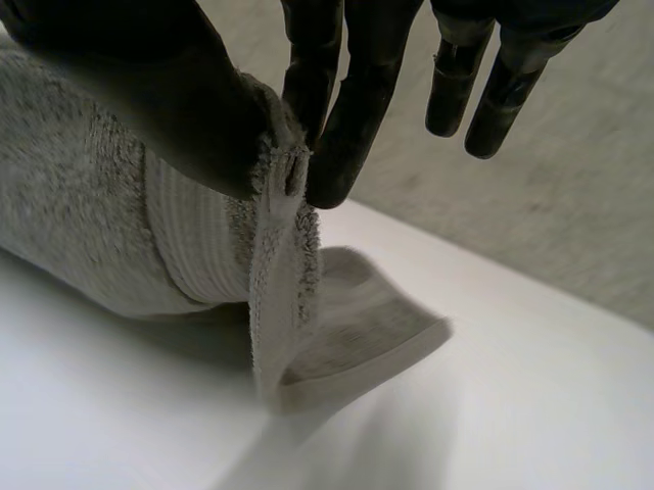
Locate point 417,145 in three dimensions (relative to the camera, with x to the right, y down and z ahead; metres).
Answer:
(0.161, -0.165, 0.689)

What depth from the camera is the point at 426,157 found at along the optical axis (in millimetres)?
687

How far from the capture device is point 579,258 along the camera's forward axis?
0.623m

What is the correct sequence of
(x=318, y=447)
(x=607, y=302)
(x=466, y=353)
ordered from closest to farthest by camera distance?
(x=318, y=447)
(x=466, y=353)
(x=607, y=302)

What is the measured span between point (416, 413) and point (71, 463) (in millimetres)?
276

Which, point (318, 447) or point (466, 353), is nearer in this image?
point (318, 447)

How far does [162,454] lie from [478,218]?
573 mm

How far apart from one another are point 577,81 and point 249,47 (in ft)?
1.866

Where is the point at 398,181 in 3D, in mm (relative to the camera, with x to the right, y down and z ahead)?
(133, -108, 718)

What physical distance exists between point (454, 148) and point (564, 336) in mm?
327

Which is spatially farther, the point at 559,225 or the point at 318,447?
the point at 559,225

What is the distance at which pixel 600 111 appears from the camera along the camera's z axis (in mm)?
569

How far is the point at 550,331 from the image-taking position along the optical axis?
534 mm

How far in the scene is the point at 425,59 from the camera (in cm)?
65.0

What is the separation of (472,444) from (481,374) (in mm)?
94

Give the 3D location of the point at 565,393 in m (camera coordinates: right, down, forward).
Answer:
(0.265, 0.166, 0.436)

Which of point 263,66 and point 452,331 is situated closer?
point 452,331

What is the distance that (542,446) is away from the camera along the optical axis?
1.209 feet

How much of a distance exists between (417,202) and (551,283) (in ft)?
0.831

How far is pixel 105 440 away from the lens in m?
0.284

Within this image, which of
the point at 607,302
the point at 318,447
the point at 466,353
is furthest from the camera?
the point at 607,302

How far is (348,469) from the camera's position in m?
0.314

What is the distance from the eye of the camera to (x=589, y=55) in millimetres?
559
